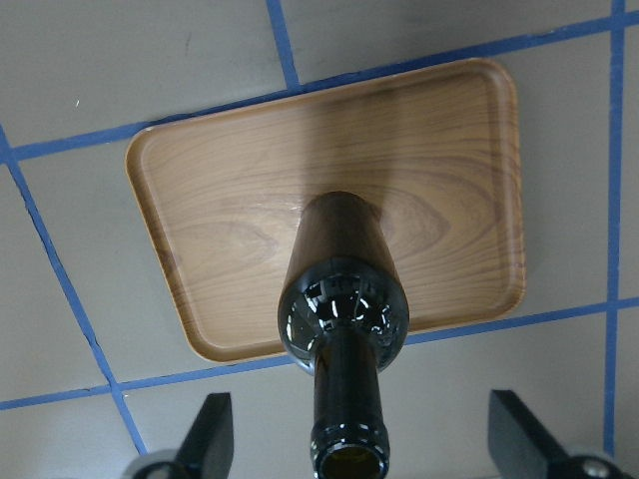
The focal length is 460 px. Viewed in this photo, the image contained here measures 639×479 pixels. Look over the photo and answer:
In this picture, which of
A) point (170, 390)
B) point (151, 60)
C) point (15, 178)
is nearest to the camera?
point (151, 60)

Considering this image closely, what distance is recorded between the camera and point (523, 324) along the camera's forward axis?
1.419 ft

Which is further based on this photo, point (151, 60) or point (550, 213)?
point (550, 213)

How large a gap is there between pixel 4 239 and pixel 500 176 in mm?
430

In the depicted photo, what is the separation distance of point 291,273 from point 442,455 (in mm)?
341

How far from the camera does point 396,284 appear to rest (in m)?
0.248

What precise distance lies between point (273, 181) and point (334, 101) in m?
0.082

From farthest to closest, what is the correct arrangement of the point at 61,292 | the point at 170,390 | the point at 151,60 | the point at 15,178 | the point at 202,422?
the point at 170,390
the point at 61,292
the point at 15,178
the point at 151,60
the point at 202,422

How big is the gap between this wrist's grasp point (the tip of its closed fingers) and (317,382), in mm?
42

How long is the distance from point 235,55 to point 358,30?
0.311ft

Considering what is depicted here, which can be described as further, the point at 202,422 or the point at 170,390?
the point at 170,390

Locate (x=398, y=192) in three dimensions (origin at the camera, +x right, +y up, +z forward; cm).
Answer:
(6.4, 4.2, 38.6)

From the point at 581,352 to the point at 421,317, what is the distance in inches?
6.32

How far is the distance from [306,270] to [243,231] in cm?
16.7

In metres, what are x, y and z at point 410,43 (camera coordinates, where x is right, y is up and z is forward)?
(0.066, 0.148, 0.346)

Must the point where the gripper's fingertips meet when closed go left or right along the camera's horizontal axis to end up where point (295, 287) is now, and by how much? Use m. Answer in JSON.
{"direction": "left", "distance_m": 0.027}

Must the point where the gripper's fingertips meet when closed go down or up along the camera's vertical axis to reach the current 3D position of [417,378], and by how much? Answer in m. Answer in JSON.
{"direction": "down", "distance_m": 0.077}

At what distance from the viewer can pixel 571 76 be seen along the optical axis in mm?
352

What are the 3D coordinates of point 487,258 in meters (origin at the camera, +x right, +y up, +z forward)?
(0.145, -0.015, 0.406)

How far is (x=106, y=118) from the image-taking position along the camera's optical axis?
36.9 centimetres

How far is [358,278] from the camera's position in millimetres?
235

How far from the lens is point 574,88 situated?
35.6cm

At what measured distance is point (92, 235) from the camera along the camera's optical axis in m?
0.405

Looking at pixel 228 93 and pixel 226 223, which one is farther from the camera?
pixel 226 223

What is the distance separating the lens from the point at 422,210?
1.285 feet

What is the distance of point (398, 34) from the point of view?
0.344 meters

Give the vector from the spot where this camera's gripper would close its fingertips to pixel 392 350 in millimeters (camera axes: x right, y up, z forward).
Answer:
(24, 1, 81)
